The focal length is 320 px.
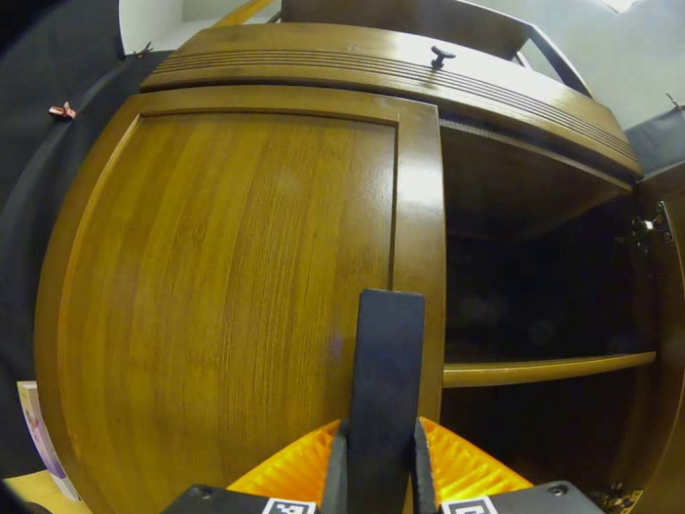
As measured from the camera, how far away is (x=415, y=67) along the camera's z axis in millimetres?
242

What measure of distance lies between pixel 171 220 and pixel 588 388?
49.5 centimetres

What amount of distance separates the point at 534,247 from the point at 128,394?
0.587 m

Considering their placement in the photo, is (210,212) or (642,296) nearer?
(210,212)

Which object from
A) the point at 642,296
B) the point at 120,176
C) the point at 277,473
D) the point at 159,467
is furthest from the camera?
the point at 642,296

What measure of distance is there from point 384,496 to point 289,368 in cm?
9.0

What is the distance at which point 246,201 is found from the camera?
184mm

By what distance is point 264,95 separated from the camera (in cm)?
21.3

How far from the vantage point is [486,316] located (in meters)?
0.547

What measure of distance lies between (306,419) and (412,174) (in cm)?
18.4

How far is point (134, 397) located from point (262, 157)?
0.191 metres

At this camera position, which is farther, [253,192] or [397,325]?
[253,192]

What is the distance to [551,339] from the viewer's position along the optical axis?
39.3 cm

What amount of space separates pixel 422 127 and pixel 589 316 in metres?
0.354

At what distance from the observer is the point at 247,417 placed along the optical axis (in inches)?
5.69

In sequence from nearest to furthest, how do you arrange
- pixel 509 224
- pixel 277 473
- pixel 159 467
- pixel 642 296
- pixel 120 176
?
pixel 277 473 → pixel 159 467 → pixel 120 176 → pixel 642 296 → pixel 509 224

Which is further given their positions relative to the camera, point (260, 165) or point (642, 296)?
point (642, 296)

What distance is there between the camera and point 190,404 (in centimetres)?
14.3

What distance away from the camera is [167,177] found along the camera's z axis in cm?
18.4

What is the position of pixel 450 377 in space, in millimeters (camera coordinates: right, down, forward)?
(62, 80, 161)

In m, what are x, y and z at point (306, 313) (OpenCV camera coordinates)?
(-0.020, 0.035, 0.167)

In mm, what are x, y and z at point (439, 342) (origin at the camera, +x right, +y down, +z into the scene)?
(55, 55, 163)

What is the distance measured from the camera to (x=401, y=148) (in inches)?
8.12
